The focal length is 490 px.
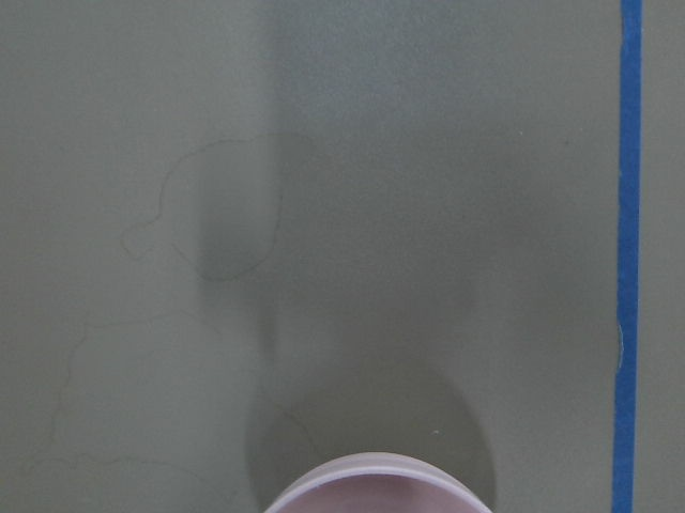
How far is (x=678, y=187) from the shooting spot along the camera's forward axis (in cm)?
23.8

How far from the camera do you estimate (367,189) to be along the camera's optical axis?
24.5cm

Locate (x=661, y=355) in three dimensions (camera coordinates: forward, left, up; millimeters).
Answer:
(239, -155, -49)

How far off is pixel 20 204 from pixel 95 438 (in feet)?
0.414

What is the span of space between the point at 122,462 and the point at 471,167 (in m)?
0.231

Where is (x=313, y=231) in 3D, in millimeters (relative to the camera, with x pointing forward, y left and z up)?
(246, 15, 12)

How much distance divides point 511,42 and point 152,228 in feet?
0.656

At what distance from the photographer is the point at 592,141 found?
0.239 m

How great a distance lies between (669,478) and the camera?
0.786 feet

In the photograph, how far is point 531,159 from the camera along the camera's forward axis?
241mm

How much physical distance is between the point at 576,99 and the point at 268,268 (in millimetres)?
172

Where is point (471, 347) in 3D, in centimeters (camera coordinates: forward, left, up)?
(24.3, -6.3, -4.6)

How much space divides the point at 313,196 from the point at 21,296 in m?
0.159

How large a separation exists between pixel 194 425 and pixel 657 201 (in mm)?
254

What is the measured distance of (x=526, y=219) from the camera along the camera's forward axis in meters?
0.241

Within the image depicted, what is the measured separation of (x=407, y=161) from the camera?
0.799ft

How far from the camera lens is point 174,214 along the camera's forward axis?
9.81 inches

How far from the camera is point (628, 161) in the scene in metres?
0.239
